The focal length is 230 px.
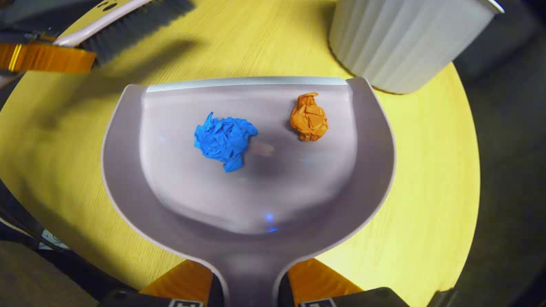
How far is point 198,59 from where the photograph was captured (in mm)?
286

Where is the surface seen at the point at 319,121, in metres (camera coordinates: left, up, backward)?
(-0.037, 0.028, -0.170)

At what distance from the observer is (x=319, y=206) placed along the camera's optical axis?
16.2 centimetres

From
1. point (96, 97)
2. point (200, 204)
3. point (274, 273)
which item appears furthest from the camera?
point (96, 97)

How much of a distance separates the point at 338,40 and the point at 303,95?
0.167m

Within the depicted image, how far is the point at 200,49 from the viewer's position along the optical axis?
295 mm

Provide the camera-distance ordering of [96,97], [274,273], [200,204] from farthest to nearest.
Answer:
[96,97], [200,204], [274,273]

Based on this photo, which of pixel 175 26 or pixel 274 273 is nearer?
pixel 274 273

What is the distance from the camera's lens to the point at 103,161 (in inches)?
4.64

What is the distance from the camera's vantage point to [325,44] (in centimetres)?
31.0

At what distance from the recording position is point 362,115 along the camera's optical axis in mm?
172

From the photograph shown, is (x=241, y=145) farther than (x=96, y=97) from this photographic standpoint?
No

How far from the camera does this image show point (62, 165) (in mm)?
213

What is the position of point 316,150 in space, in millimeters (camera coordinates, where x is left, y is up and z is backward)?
(-36, 3, -175)

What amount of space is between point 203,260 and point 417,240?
243mm

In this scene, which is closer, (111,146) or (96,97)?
(111,146)

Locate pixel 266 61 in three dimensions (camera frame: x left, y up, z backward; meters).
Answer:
(0.007, 0.147, -0.286)

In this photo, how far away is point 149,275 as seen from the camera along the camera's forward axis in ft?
0.578

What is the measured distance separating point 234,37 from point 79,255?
0.437 meters

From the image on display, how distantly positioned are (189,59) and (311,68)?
0.181m

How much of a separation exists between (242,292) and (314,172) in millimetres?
113

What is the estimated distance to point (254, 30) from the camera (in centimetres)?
31.7
